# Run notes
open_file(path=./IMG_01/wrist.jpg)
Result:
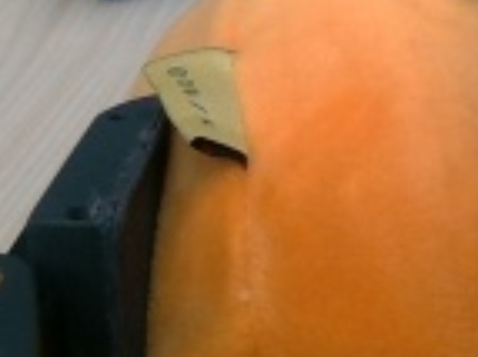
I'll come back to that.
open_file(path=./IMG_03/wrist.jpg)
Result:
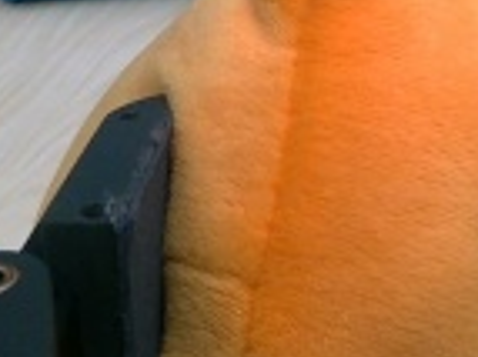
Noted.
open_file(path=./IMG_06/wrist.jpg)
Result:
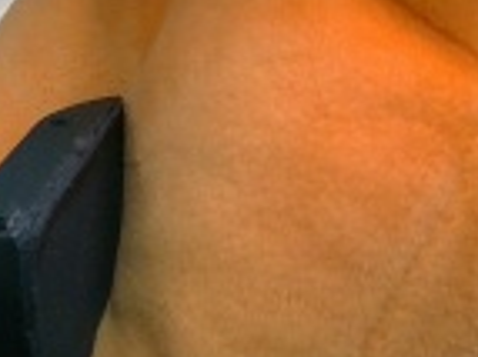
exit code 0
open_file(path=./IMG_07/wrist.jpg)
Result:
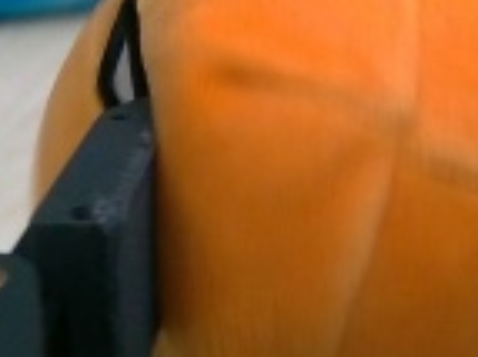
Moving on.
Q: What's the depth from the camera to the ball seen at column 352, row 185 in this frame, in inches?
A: Roughly 3.0 inches.
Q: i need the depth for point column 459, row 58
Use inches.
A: About 3.2 inches.
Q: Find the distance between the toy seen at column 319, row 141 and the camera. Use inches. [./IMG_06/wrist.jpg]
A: I'd estimate 3.0 inches.
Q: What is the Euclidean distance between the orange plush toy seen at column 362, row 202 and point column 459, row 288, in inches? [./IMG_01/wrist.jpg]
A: Close to 0.6 inches.
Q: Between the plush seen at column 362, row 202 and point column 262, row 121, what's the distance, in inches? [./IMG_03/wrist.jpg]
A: 0.6 inches
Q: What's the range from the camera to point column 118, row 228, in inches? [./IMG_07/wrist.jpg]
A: Estimated at 2.8 inches.
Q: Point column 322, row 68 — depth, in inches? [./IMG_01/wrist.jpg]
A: Around 3.6 inches.
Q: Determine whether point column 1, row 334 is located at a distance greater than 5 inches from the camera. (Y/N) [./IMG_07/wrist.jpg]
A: N.
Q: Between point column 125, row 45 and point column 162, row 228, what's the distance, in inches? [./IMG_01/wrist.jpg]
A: I get 9.1 inches.
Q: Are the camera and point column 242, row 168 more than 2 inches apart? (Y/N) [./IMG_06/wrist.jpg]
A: Y.
